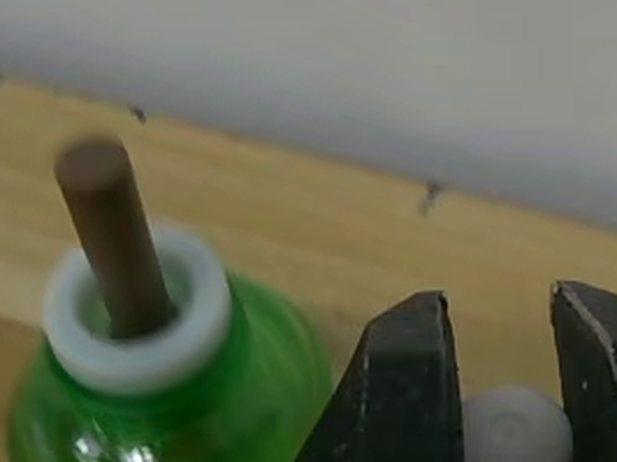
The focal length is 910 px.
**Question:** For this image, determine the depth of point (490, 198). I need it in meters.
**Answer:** 0.182 m.

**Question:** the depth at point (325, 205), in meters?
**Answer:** 0.182 m.

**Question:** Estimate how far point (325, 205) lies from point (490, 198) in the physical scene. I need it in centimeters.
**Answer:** 3.3 cm.

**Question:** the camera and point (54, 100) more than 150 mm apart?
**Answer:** Yes.

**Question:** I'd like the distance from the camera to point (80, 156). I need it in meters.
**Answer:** 0.087 m.

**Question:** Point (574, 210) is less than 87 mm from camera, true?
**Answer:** No.

